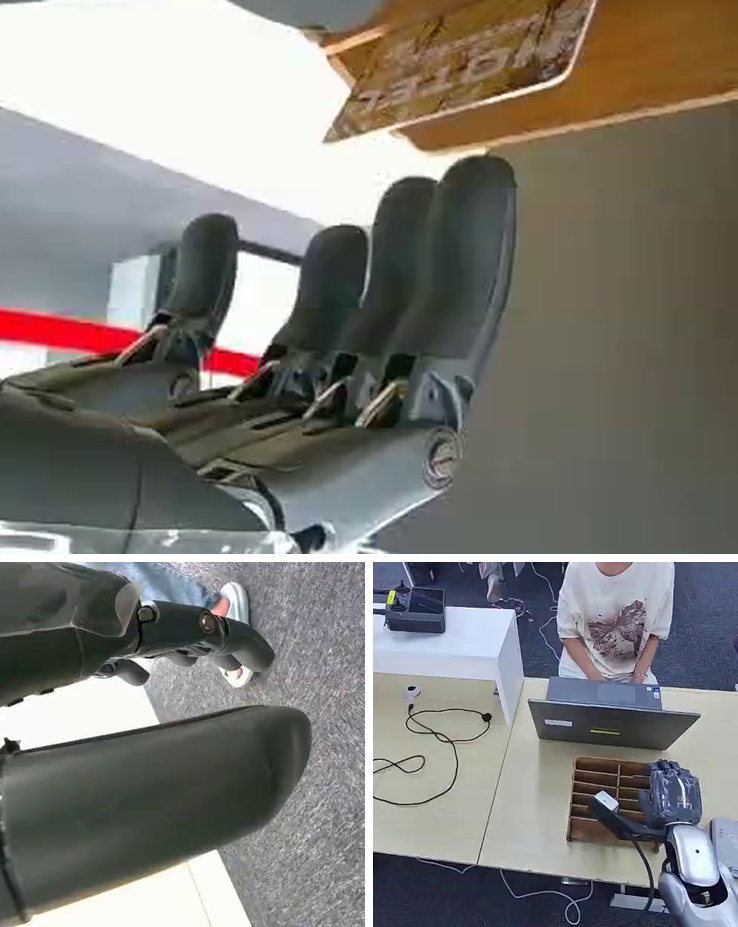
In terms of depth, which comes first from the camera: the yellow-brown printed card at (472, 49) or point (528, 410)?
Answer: The yellow-brown printed card at (472, 49).
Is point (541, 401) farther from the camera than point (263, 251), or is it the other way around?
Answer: Point (263, 251).
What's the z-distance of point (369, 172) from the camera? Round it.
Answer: 25 inches.
